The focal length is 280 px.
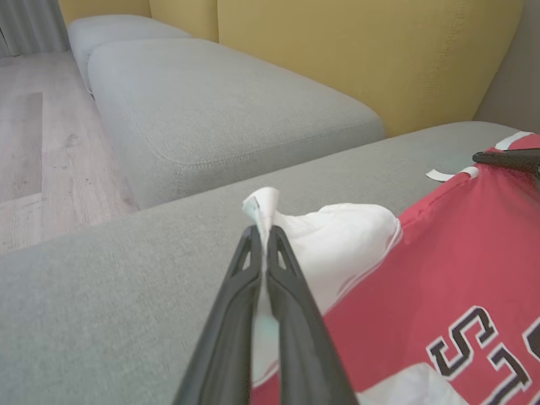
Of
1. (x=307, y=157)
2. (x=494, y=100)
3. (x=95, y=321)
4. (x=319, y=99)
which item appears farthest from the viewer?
(x=494, y=100)

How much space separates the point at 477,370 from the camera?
0.543 feet

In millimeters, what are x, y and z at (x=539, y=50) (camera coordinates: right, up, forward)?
(645, 365, 646)

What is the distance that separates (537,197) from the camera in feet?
0.923

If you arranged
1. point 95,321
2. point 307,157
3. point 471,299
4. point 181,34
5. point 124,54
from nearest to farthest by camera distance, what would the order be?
1. point 95,321
2. point 471,299
3. point 307,157
4. point 124,54
5. point 181,34

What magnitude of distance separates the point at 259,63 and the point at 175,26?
3.934 ft

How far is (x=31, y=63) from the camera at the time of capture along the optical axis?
2204 millimetres

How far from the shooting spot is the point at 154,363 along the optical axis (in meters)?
0.163

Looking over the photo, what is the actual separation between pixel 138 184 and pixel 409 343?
523 millimetres

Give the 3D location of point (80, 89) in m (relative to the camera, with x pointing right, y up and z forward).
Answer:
(-1.205, 0.724, 1.712)

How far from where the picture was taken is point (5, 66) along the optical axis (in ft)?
6.987

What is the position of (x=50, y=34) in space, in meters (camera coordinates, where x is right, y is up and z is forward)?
(-2.069, 1.598, 2.501)

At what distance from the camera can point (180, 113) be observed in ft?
1.777

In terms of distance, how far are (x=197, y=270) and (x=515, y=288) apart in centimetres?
25.9

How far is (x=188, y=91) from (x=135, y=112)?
123mm

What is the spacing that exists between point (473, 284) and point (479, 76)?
2.288 ft

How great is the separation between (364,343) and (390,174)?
24.6 cm

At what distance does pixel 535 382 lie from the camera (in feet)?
0.528

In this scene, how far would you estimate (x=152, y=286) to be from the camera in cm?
21.0

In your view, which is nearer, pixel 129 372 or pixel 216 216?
pixel 129 372

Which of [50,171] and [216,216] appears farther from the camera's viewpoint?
[50,171]

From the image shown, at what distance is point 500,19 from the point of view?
0.597 meters
